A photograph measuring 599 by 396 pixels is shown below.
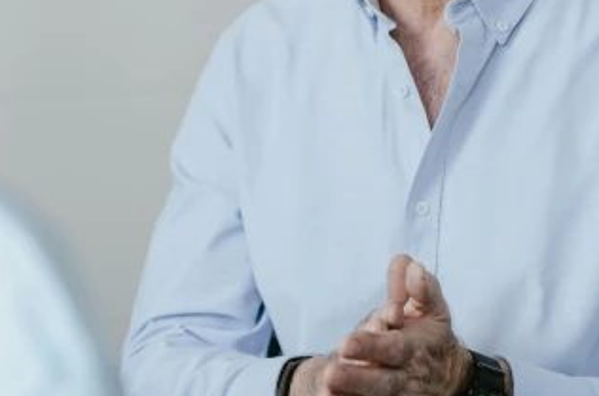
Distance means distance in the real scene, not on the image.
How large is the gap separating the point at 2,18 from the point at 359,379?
931 millimetres

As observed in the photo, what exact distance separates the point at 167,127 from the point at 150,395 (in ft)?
2.23

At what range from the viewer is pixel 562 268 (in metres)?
1.53

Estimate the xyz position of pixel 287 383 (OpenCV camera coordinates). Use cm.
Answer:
(-1, 18, 149)

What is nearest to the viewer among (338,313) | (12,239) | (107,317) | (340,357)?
(12,239)

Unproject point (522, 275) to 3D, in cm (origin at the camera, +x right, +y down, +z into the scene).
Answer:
(22, 8, 153)

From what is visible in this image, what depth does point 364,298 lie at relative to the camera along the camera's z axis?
5.25ft

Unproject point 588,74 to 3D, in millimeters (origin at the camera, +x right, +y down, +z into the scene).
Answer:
(299, -127, 1572)

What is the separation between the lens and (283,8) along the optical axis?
176 centimetres

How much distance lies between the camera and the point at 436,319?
1.39 meters

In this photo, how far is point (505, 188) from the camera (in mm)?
1557

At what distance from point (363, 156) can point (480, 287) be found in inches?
7.5

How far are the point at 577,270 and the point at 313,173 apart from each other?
30cm

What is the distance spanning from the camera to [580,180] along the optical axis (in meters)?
1.54

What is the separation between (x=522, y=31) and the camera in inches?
63.2

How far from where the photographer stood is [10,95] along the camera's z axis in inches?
81.7

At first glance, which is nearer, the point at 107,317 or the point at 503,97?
the point at 503,97

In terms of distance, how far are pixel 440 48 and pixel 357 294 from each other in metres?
0.29

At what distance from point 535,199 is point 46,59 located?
0.83 metres

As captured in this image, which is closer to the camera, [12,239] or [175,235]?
[12,239]

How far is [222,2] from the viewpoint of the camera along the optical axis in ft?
7.44

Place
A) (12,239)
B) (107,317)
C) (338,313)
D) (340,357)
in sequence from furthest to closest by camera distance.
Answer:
1. (107,317)
2. (338,313)
3. (340,357)
4. (12,239)

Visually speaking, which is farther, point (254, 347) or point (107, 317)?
point (107, 317)
